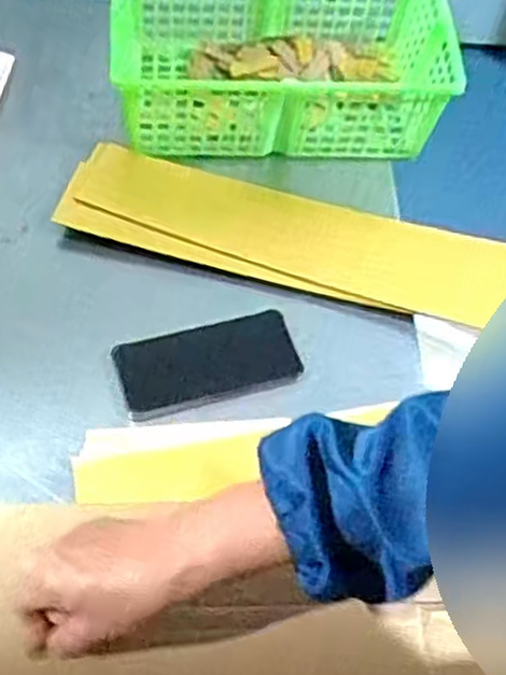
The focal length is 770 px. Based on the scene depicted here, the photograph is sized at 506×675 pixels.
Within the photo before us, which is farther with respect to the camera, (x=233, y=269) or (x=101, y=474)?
(x=233, y=269)

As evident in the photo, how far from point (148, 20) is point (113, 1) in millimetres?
48

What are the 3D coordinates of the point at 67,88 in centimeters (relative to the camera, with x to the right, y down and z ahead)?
(-20.7, -26.9, 87.3)

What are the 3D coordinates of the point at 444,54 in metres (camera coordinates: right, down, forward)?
(0.185, -0.275, 0.823)

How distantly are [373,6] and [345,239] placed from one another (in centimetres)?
26.7

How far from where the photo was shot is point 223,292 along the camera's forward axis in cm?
73.1

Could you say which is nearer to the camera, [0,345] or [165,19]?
[0,345]

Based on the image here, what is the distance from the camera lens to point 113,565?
0.41 metres

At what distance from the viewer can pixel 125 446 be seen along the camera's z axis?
0.63 meters

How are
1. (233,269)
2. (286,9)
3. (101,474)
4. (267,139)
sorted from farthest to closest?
(286,9) → (267,139) → (233,269) → (101,474)

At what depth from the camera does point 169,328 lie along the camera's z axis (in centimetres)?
71.4

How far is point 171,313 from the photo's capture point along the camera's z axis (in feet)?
2.37

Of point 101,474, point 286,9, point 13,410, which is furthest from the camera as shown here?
point 286,9

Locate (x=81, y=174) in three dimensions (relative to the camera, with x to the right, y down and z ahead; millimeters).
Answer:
(-170, -156, 768)

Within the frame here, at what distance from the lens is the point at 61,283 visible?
2.407 feet

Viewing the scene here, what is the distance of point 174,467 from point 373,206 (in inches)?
16.76

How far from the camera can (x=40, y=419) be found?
65.3cm

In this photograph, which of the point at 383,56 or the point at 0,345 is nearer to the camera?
the point at 0,345

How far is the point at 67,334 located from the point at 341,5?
1.612 feet

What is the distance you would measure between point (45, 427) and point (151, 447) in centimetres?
9.7

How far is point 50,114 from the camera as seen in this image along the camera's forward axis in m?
0.86

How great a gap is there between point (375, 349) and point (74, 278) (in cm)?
29.0

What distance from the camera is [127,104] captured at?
30.70 inches
